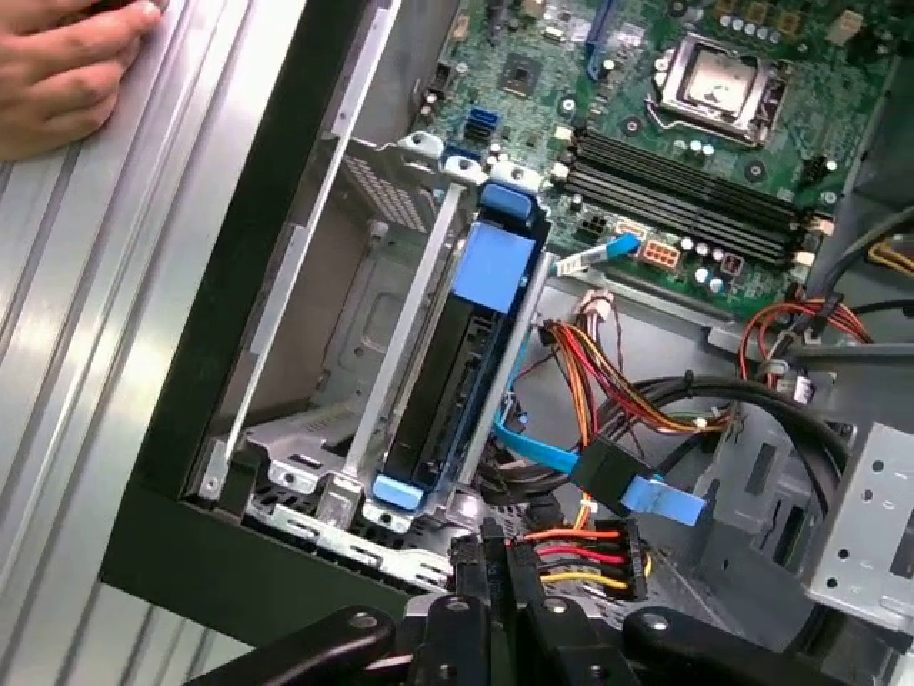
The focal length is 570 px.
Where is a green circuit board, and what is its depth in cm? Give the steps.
Pixel: (839, 77)
Opposite edges: (445, 50), (876, 110)
Size in pixels = sqrt((876 - 445)^2 + (110 - 50)^2) = 435 px
Real size ≈ 25.3 cm
Depth = focal length * real size / size in pixels = 570 * 25.3 / 435 = 33.2 cm
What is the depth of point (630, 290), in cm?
33.7
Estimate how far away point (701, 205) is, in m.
0.322
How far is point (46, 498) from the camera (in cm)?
36.8
